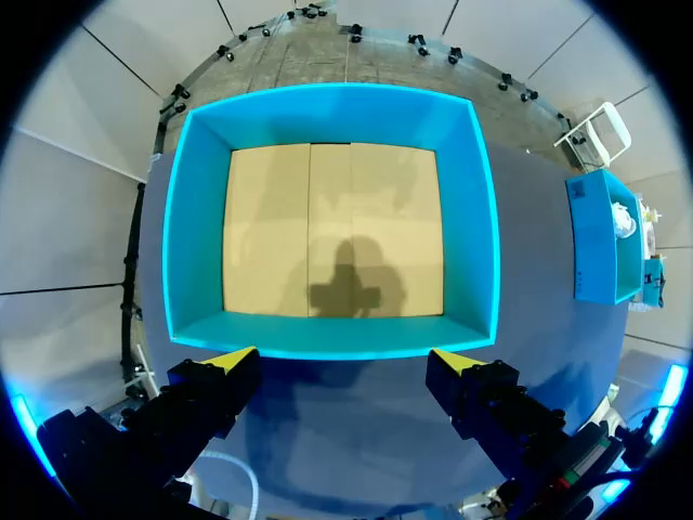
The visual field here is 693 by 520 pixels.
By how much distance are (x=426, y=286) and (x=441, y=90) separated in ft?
5.155

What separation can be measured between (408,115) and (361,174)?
0.398ft

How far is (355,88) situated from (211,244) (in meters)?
0.292

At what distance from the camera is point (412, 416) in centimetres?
34.4

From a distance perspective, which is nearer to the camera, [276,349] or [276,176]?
[276,349]

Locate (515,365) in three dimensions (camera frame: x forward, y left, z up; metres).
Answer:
(0.346, -0.359, -0.210)

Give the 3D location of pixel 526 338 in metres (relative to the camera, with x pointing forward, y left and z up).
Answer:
(0.346, -0.378, -0.152)

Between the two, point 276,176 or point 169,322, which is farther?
point 276,176

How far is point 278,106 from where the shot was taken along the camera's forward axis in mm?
236

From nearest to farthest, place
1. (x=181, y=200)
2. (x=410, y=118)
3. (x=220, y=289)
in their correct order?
(x=181, y=200), (x=410, y=118), (x=220, y=289)

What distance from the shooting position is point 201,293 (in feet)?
0.908

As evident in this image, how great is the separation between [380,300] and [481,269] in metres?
0.156

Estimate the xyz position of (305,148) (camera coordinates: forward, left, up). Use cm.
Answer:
(33.7, 6.3, 19.0)

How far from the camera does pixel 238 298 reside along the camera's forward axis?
1.109 feet

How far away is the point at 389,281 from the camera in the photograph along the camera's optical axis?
1.108 ft

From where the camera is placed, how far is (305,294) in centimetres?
33.8

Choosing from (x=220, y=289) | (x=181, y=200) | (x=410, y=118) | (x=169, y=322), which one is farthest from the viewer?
(x=220, y=289)

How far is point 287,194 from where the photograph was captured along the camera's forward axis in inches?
13.28

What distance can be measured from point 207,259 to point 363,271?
0.767ft

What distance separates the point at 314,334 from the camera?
0.257 m

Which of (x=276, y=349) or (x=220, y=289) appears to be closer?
(x=276, y=349)

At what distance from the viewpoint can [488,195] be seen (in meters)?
0.206

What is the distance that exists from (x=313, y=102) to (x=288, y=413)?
0.488 metres
